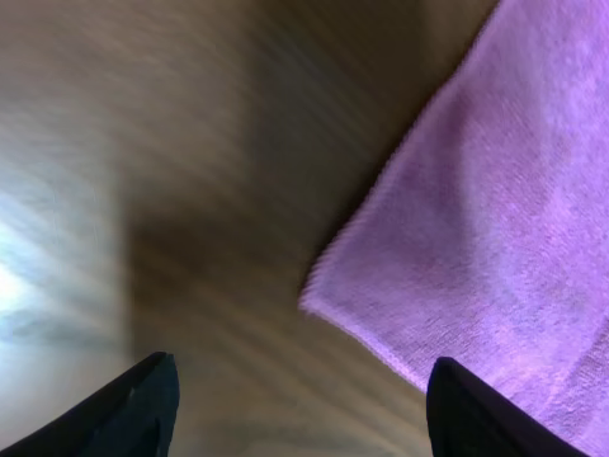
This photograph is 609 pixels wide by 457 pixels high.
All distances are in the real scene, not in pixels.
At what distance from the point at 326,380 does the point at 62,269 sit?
0.305 ft

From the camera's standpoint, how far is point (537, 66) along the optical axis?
15.8cm

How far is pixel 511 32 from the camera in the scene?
15.1cm

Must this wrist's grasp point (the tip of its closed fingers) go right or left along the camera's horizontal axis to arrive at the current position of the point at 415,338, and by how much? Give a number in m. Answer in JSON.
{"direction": "right", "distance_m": 0.044}

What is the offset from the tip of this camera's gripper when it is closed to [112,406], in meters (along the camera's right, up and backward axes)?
(-0.030, 0.005, 0.029)

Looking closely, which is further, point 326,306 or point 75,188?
point 326,306

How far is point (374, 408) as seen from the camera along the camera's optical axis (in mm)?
158

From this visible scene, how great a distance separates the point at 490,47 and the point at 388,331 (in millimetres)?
110

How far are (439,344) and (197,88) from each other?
0.129 metres

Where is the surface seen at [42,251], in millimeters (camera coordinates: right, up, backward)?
(-69, -6, -108)

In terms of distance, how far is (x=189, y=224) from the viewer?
0.396 ft

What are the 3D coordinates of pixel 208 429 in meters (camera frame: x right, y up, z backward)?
(-0.031, -0.066, -0.134)

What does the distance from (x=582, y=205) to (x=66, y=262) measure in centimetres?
20.0

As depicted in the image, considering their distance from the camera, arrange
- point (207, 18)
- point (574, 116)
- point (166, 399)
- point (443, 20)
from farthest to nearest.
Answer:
point (574, 116) → point (443, 20) → point (207, 18) → point (166, 399)

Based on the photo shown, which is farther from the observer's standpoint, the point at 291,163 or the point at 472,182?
the point at 472,182

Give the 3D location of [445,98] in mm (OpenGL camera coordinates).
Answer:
(50, 46, -145)

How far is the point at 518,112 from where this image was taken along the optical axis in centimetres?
15.8

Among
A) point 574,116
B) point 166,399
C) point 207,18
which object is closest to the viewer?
point 166,399

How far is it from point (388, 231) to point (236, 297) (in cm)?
5.7

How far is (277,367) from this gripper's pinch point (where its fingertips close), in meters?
0.047

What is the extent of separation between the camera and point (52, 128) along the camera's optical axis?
10.4 cm

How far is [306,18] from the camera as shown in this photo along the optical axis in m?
0.123

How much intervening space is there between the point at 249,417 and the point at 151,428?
0.206 ft

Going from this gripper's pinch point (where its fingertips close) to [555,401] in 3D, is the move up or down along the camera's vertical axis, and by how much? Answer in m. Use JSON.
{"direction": "down", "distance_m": 0.049}

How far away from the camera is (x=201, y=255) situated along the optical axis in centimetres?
12.3

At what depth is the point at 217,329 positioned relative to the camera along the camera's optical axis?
0.425ft

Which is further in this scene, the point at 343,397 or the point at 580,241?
the point at 580,241
